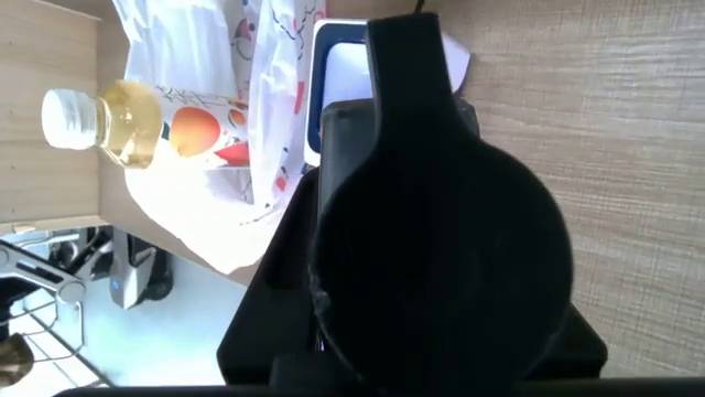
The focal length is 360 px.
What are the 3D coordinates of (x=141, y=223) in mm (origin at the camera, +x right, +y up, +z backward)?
(-307, -41, -525)

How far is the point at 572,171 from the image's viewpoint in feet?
0.708

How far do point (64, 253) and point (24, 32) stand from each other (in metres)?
1.601

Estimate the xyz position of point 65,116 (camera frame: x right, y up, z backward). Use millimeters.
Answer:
(-185, 51, -231)

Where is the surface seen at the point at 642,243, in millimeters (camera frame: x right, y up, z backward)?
(160, -26, -197)

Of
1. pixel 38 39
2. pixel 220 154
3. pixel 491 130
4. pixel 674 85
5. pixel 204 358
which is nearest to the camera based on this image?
pixel 674 85

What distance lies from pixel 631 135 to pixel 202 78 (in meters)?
0.381

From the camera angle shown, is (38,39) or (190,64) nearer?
(190,64)

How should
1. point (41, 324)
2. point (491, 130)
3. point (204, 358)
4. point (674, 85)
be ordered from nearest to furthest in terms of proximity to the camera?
point (674, 85), point (491, 130), point (204, 358), point (41, 324)

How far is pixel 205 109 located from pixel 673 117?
31.0 cm

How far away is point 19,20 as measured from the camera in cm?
49.1

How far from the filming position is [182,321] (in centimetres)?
170.8

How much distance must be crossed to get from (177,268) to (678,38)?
1.899 m

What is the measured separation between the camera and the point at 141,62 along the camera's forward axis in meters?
0.401

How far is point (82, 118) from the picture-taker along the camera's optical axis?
0.776ft

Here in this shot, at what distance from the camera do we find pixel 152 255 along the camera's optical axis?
1.698 meters

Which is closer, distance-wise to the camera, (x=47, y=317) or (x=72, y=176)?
(x=72, y=176)

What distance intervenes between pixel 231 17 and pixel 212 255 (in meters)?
0.236

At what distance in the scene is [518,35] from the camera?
232 mm

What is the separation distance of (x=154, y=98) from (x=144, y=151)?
1.59 inches

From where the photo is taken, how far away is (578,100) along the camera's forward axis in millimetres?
213

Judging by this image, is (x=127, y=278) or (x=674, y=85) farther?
(x=127, y=278)

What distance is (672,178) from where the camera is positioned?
190 mm
